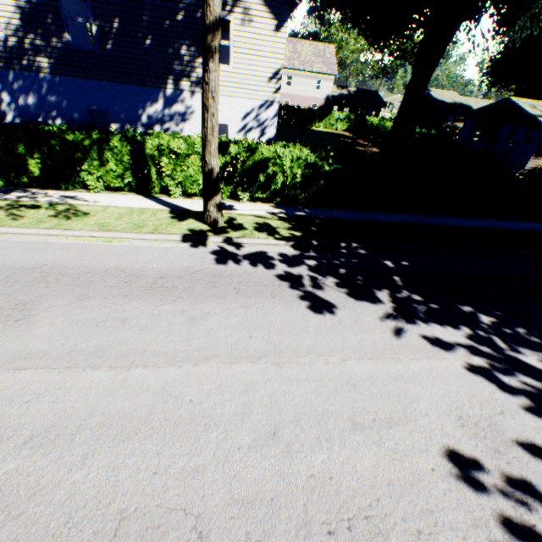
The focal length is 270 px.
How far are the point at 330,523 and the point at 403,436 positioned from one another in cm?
163

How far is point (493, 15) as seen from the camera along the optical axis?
13695 millimetres

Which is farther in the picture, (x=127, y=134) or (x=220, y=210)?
(x=127, y=134)

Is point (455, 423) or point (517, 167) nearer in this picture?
point (455, 423)

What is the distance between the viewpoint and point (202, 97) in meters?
7.04

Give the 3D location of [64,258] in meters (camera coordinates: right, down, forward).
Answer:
(-5.10, -0.30, 6.71)

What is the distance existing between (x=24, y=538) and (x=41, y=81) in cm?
1439

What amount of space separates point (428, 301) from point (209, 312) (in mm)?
5471

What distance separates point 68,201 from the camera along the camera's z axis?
9.22 metres

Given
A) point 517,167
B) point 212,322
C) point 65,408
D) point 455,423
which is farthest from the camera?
point 517,167

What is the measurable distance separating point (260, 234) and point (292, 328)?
404 centimetres

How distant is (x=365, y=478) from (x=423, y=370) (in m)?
2.39

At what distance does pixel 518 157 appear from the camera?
2614 cm

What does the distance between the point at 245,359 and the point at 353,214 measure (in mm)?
8428

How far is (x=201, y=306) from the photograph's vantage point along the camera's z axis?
19.1 feet

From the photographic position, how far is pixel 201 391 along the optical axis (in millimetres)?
4242

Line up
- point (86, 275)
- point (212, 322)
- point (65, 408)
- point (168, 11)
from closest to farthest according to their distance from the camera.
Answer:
1. point (65, 408)
2. point (212, 322)
3. point (86, 275)
4. point (168, 11)

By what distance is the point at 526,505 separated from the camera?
3.48m

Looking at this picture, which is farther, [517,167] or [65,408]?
[517,167]

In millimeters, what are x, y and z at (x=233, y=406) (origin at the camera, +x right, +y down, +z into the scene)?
(-571, 2048, 4109)

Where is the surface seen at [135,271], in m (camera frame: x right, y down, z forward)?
(-3.29, 0.01, 6.60)

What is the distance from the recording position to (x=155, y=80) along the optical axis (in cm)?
1102

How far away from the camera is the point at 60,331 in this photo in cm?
488
